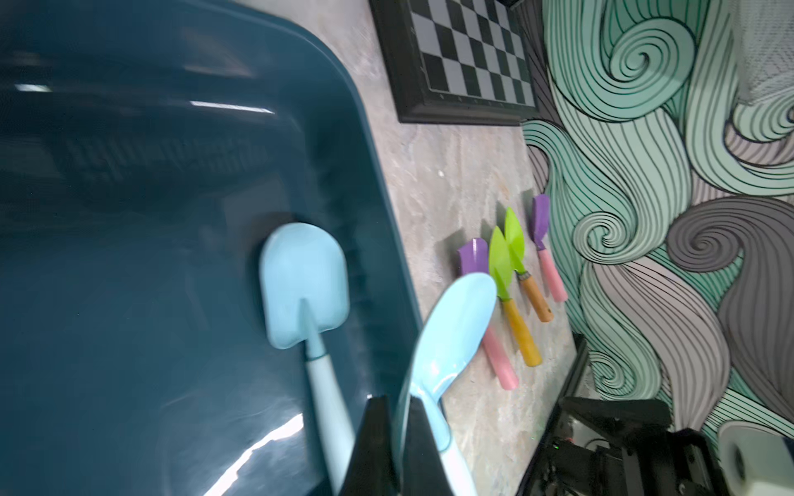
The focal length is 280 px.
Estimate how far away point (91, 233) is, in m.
0.151
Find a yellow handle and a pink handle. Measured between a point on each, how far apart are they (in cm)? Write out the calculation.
Yellow handle: pixel (530, 354), depth ≈ 41.9 cm
Pink handle: pixel (544, 253), depth ≈ 54.5 cm
Difference in the image plane ≈ 16.6 cm
Depth difference = 54.5 − 41.9 = 12.6 cm
Distance = √(difference in the image plane² + depth difference²) = √(16.6² + 12.6²) = 20.8 cm
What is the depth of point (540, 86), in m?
0.583
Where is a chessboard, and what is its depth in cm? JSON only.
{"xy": [459, 71], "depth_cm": 35.4}
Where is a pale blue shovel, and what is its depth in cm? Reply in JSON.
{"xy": [302, 262], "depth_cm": 21.5}
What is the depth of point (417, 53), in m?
0.302
